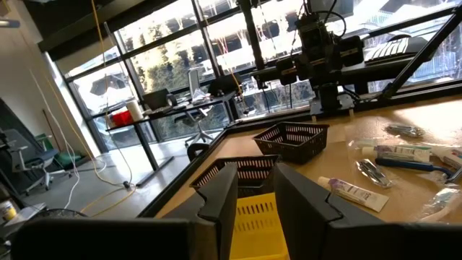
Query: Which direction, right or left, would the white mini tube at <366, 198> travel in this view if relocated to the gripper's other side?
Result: Left
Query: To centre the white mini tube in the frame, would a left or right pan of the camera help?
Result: Right
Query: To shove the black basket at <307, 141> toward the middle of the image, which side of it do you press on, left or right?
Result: Right
